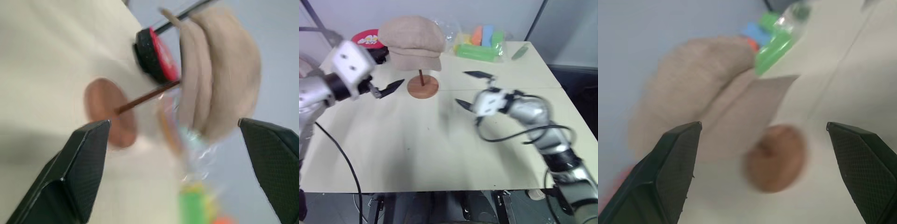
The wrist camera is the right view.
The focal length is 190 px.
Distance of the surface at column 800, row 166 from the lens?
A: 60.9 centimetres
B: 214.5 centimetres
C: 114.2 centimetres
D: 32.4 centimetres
D
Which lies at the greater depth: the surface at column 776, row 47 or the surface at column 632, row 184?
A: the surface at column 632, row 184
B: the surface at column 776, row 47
B
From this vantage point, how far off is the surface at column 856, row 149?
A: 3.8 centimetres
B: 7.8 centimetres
B
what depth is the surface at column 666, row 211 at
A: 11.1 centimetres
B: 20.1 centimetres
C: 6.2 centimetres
C
